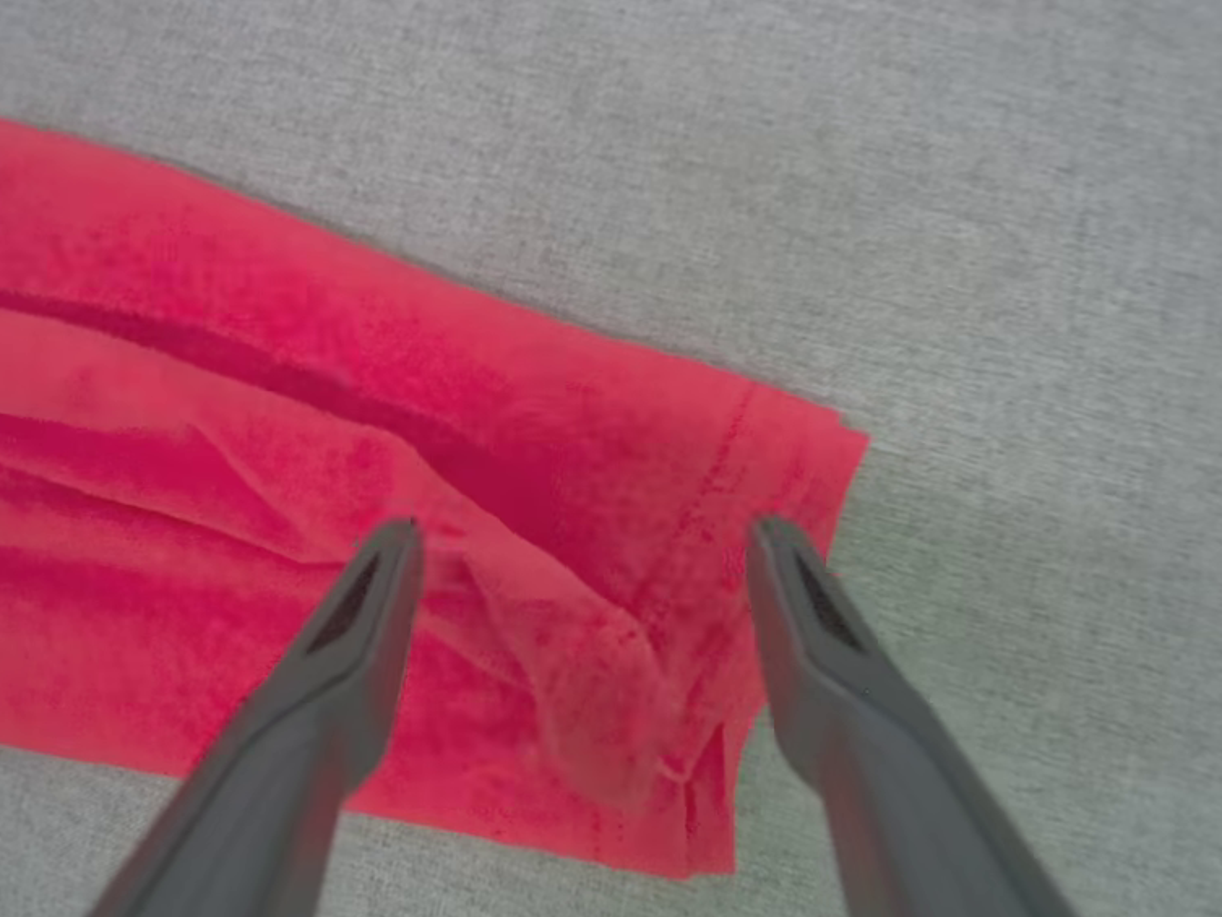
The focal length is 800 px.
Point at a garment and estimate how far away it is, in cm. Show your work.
Pixel: (72, 398)
Edge pixels: (43, 750), (205, 182)
Apparent span = sqrt((205 - 43)^2 + (750 - 182)^2) = 591 px
Real span ≈ 12.4 cm
Depth = focal length * real span / apparent span = 800 * 12.4 / 591 = 16.8 cm
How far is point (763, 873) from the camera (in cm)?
15.7
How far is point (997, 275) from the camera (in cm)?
17.1
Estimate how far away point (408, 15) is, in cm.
19.2
